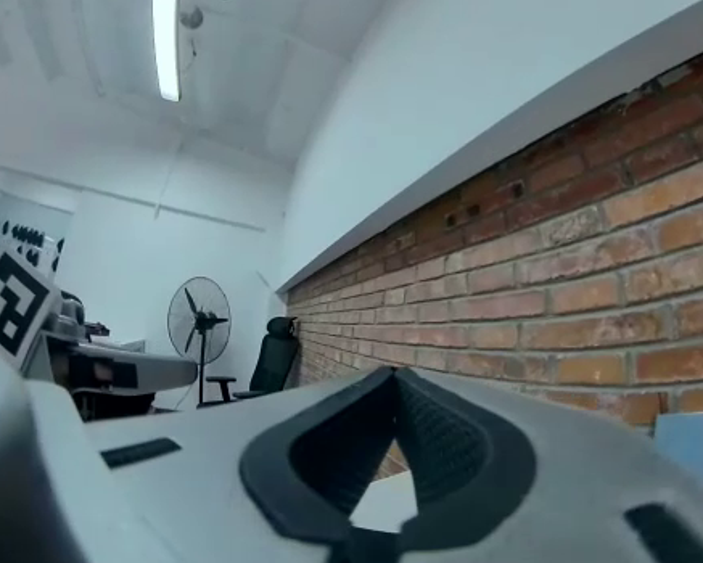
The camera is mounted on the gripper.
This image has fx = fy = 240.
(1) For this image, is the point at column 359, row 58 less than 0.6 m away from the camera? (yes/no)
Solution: no
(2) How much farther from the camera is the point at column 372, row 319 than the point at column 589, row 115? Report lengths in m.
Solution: 0.65
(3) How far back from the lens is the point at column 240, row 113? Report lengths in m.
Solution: 2.24
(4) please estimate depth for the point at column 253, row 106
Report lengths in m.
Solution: 2.14
